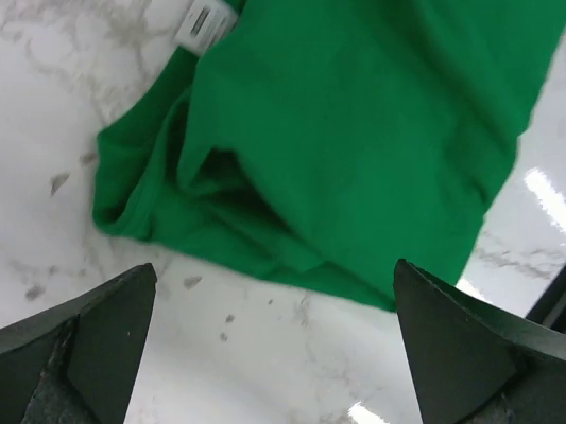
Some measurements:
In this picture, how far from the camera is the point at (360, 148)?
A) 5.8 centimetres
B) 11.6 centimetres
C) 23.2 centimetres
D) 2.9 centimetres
C) 23.2 centimetres
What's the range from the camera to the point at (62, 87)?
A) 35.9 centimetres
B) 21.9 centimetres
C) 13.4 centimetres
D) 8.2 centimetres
B) 21.9 centimetres
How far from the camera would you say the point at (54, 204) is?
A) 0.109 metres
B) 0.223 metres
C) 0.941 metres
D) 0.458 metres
B) 0.223 metres
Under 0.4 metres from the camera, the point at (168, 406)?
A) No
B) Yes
B) Yes
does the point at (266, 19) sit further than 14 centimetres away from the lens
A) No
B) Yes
B) Yes
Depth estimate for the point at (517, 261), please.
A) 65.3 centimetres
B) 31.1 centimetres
B) 31.1 centimetres
